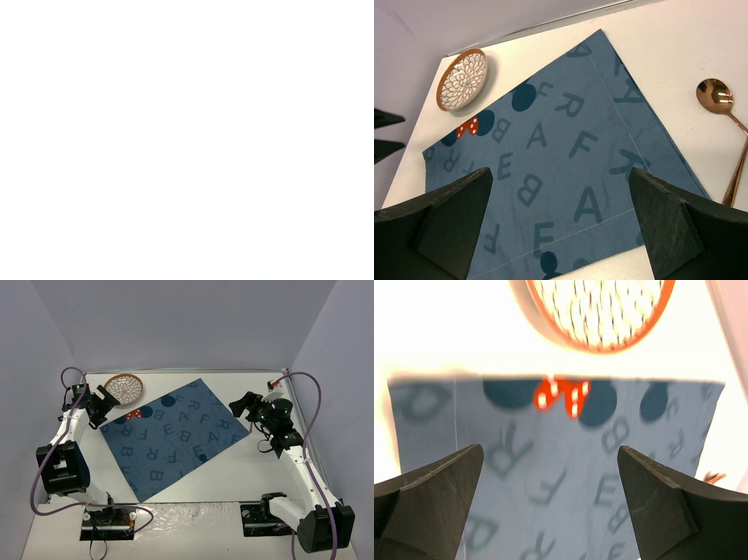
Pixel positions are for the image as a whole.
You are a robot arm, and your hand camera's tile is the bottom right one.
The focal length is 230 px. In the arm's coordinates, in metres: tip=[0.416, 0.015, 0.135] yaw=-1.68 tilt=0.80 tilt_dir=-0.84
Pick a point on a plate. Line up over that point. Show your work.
Plate: at (599, 312)
Going straight down, the gripper lands at: (492, 412)
Gap right in the picture ≈ 0.135 m
Gap up in the picture ≈ 0.104 m
Picture right, in the arm's axes = (cos(yaw), sin(yaw)) = (cos(-1.68), sin(-1.68)) = (-0.109, -0.994)
Picture up, in the arm's axes = (-sin(yaw), cos(yaw)) = (0.994, -0.109)
Move = gap right · picture right + gap up · picture up = 0.135 · (-0.109, -0.994) + 0.104 · (0.994, -0.109) = (0.089, -0.146) m
Target = tip + move = (0.416, 0.015) + (0.089, -0.146) = (0.505, -0.131) m
Length of the move = √(0.089² + (-0.146)²) = 0.171 m
Already lined up (within 0.02 m)? 0.171 ≥ 0.02, so no
